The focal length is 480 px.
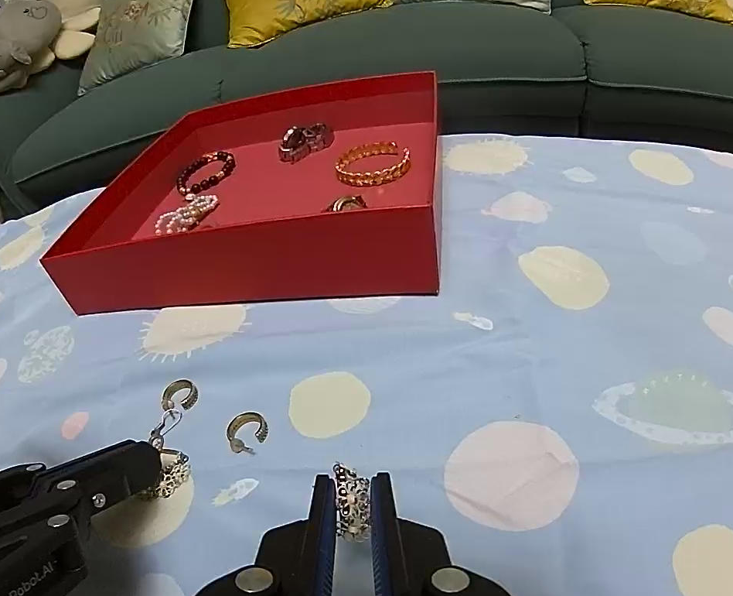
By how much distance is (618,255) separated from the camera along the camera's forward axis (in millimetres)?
233

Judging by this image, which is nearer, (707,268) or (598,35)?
(707,268)

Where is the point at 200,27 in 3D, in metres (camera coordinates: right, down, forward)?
(-0.484, -0.836, 1.214)

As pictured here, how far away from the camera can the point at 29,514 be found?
101 millimetres

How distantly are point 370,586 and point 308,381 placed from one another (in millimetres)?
95

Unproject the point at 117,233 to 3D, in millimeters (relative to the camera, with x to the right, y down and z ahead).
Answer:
(-189, -55, 328)

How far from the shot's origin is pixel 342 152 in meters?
0.388

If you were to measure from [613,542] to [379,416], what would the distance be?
10.2 centimetres

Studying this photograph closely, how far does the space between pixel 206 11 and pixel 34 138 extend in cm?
61.9

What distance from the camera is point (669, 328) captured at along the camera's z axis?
0.190 metres

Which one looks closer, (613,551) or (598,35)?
(613,551)

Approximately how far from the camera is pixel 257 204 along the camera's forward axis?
0.344 m

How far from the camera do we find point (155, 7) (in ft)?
3.664

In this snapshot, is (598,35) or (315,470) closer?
(315,470)

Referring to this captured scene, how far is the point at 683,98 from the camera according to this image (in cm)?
68.8

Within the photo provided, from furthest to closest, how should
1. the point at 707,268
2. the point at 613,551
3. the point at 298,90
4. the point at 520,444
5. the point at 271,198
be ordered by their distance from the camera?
the point at 298,90
the point at 271,198
the point at 707,268
the point at 520,444
the point at 613,551

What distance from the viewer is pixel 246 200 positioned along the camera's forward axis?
1.160ft

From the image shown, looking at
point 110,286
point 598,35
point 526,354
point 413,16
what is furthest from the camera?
point 413,16

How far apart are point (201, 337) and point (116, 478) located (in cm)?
10.5

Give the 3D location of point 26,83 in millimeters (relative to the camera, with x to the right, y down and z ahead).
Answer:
(-1015, -702, 1077)

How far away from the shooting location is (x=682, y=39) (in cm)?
69.3

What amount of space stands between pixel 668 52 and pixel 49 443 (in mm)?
1042

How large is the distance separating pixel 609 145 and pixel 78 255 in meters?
0.384
